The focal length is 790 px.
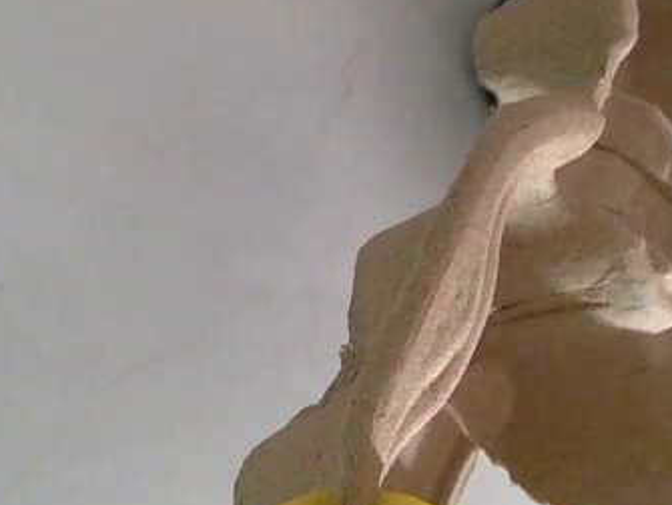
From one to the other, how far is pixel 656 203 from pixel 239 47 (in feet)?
0.581

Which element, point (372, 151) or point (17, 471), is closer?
point (17, 471)

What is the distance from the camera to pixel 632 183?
14.1cm

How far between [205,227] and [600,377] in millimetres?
150

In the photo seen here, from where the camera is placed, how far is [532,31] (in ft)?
0.476

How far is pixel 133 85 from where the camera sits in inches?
10.16

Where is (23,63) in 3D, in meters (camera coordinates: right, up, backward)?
(-0.096, 0.058, -0.240)

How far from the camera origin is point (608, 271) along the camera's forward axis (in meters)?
0.139

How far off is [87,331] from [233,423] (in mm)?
59

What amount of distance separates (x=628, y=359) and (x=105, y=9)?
19.4 cm

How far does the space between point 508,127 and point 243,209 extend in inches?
6.96

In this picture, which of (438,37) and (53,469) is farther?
(438,37)

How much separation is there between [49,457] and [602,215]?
0.584 feet

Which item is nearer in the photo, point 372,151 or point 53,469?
point 53,469

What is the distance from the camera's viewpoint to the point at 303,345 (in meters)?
0.283

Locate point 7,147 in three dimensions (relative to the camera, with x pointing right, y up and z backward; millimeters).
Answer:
(-98, 32, -236)

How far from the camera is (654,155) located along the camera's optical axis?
142 mm

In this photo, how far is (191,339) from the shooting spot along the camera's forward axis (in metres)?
0.262

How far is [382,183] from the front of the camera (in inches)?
12.10

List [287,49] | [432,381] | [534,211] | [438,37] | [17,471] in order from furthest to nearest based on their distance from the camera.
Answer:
[438,37], [287,49], [17,471], [534,211], [432,381]

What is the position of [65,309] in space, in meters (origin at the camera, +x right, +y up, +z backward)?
(-0.083, -0.017, -0.241)

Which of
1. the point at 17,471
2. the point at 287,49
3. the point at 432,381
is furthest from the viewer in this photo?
the point at 287,49

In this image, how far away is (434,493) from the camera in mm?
147
